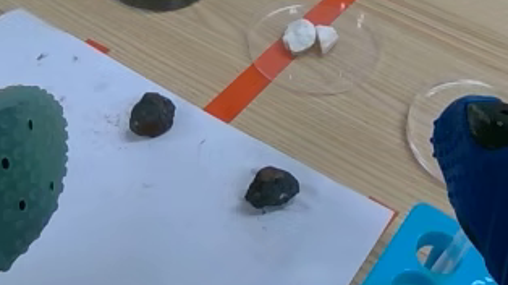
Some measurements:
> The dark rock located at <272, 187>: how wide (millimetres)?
I'd estimate 26 mm.
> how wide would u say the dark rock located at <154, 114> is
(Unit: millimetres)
Just about 24 mm.
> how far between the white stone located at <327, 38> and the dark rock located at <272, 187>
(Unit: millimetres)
Approximately 134 mm.
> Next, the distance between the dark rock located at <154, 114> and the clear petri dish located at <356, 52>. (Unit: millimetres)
Straight line: 147 mm.
